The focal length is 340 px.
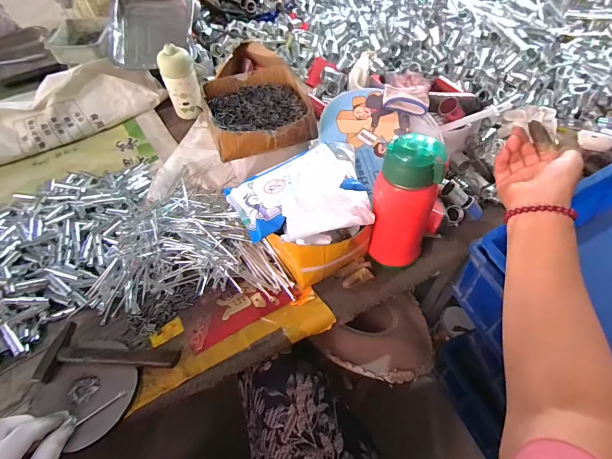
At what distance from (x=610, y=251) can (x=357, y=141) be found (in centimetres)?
44.5

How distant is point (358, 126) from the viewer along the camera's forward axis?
22.93 inches

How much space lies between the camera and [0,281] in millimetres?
472

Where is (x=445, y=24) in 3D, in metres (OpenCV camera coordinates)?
(0.306, -0.450, 0.742)

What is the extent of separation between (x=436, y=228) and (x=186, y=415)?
0.810m

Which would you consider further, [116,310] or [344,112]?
[344,112]

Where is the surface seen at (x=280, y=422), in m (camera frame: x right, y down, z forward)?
(-0.038, 0.284, 0.494)

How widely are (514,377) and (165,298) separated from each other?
0.452m

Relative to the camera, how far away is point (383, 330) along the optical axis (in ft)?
2.319

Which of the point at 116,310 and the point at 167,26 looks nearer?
the point at 116,310

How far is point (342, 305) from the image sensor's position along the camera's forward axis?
0.490m

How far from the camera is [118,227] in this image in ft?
1.844

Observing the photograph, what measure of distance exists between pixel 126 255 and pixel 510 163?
587 mm

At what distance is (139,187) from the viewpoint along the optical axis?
2.051 ft

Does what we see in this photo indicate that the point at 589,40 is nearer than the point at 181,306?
No

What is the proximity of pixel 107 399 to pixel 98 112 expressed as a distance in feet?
1.977

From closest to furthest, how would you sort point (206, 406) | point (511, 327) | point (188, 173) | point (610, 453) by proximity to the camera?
point (610, 453) < point (511, 327) < point (188, 173) < point (206, 406)

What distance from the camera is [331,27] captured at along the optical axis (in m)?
0.824

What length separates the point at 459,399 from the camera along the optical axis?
73.8cm

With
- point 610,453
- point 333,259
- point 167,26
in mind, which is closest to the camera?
point 610,453

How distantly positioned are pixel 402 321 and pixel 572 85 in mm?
615

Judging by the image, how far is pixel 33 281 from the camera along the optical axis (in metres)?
0.496

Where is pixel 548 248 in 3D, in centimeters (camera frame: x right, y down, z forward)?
(26.3, 2.0, 36.7)
